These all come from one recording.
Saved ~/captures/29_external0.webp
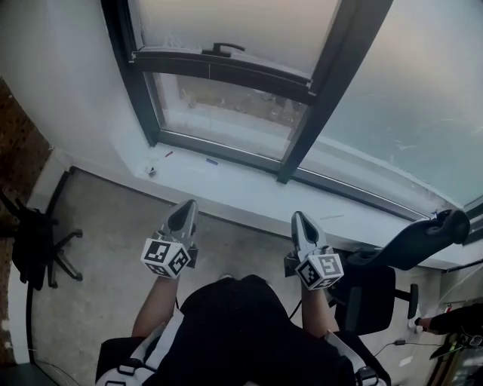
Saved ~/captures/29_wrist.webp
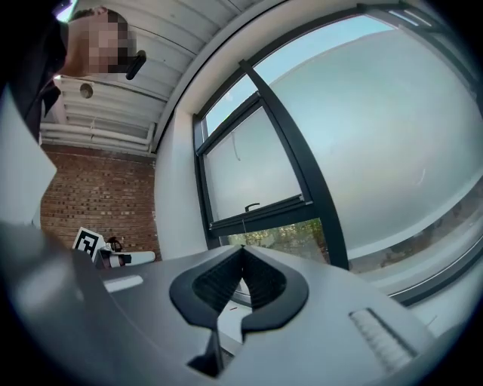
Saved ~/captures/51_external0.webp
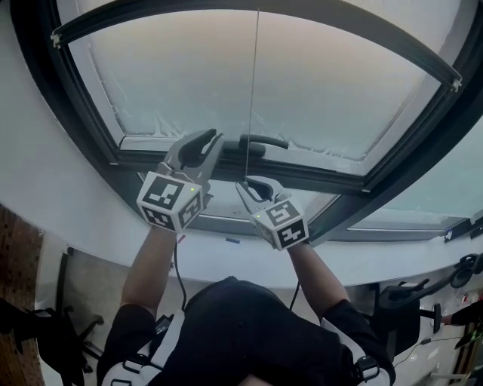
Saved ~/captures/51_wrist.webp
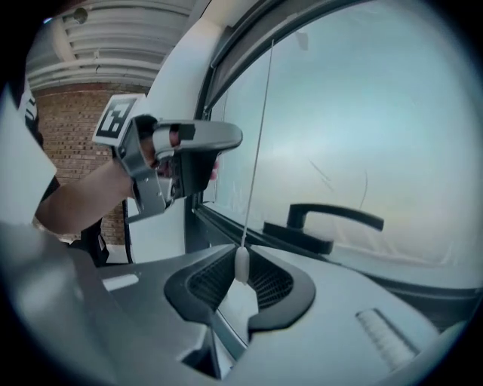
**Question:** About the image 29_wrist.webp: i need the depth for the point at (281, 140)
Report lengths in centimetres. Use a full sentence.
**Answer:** Along the camera's viewing axis, the point at (281, 140) is 57.0 cm out.

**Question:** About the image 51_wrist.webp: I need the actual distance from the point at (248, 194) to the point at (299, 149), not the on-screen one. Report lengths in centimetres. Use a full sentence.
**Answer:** The actual distance between the point at (248, 194) and the point at (299, 149) is close to 16.3 cm.

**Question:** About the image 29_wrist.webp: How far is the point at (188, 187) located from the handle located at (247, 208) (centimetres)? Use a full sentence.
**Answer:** The real-world distance between the point at (188, 187) and the handle located at (247, 208) is approximately 59.5 cm.

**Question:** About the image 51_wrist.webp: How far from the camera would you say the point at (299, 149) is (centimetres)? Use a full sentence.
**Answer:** The point at (299, 149) has a depth from the camera of 18.7 cm.

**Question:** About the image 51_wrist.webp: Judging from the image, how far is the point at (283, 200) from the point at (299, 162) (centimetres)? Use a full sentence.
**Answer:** A straight line from the point at (283, 200) to the point at (299, 162) would be 7.6 cm long.

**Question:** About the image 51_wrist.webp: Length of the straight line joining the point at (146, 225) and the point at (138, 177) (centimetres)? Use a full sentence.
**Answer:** As the crow flies, the point at (146, 225) to the point at (138, 177) is 44.0 cm.

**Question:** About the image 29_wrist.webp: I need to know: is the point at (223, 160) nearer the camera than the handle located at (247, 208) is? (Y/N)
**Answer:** N

